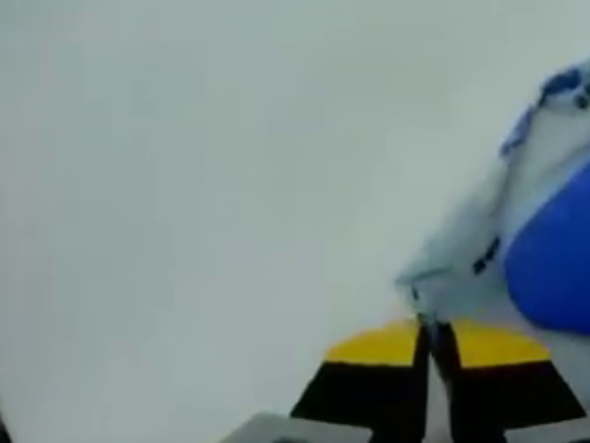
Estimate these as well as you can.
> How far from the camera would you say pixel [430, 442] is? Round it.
0.14 m
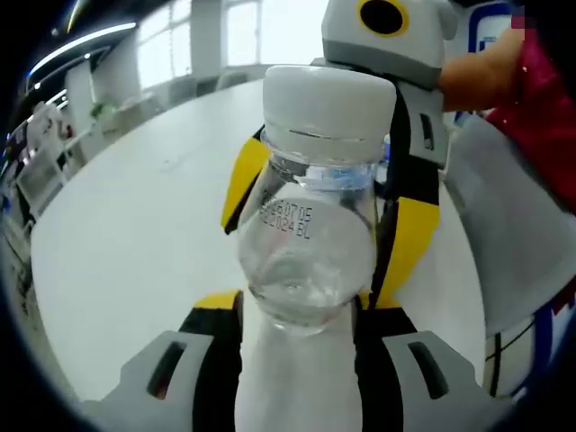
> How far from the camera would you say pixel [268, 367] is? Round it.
0.12 m
